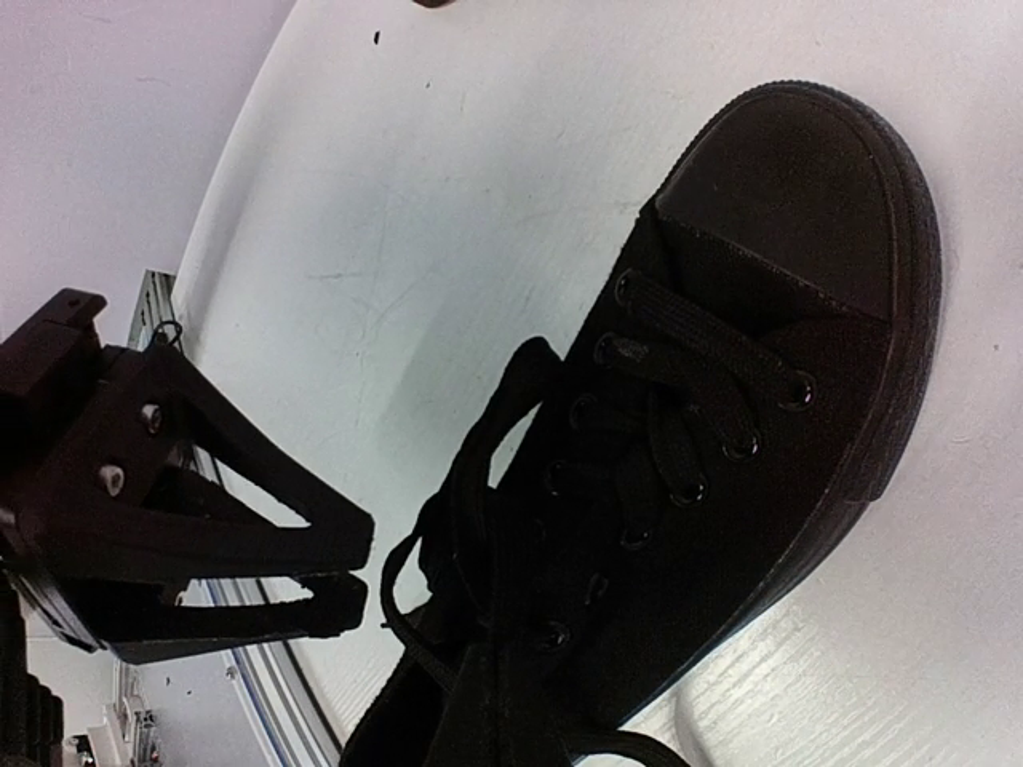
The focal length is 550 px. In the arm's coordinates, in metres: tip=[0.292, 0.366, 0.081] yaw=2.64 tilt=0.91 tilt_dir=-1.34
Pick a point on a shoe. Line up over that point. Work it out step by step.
Shoe: pixel (729, 406)
Spot straight below the gripper: (511, 659)
Gap right in the image ≈ 0.030 m
Gap up in the image ≈ 0.049 m
Image right, in the arm's axes = (cos(yaw), sin(yaw)) = (cos(2.64), sin(2.64)) = (-0.877, 0.481)
Image up, in the arm's axes = (-sin(yaw), cos(yaw)) = (-0.481, -0.877)
Move = gap right × image right + gap up × image up = 0.030 × (-0.877, 0.481) + 0.049 × (-0.481, -0.877) = (-0.050, -0.029) m
Goal = tip + move = (0.292, 0.366) + (-0.050, -0.029) = (0.242, 0.337) m
Length of the move = √((-0.050)² + (-0.029)²) = 0.058 m
Already lined up (within 0.02 m)? 0.058 ≥ 0.02, so no
